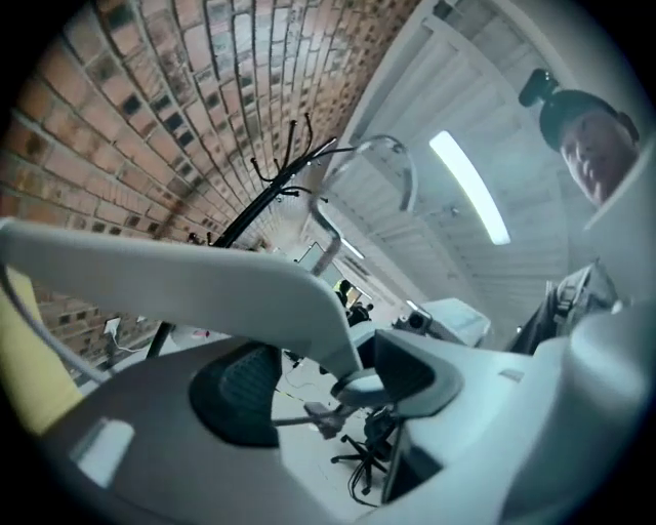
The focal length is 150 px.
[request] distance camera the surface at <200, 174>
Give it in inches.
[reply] Close to 17 inches.
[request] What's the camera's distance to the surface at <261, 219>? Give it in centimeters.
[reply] The surface at <261, 219> sits about 135 centimeters away.
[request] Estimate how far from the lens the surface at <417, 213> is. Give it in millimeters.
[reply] About 1979 millimeters.
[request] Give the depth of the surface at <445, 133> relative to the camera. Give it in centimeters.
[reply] Approximately 76 centimeters.
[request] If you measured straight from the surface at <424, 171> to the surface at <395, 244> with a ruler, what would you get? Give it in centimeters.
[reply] Roughly 184 centimeters in a straight line.
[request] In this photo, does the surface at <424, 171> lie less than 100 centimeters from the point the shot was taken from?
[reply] No.
